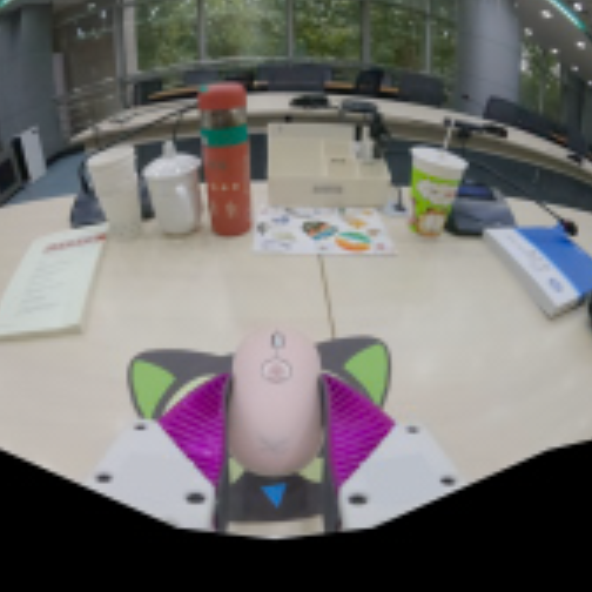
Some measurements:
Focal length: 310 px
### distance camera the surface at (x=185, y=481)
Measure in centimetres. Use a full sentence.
Seen from the camera, the surface at (x=185, y=481) lies at a depth of 7.3 cm.

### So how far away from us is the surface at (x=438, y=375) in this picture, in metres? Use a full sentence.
The distance between the lens and the surface at (x=438, y=375) is 0.281 m.

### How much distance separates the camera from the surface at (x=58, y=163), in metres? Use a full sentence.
The surface at (x=58, y=163) appears at a camera distance of 3.244 m.

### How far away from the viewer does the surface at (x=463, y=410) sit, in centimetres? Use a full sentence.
The surface at (x=463, y=410) has a depth from the camera of 24.8 cm.

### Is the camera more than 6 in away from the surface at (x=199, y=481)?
No

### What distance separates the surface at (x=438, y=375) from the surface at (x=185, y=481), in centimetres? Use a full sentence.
Taking depth into account, the surface at (x=438, y=375) and the surface at (x=185, y=481) are 27.3 cm apart.

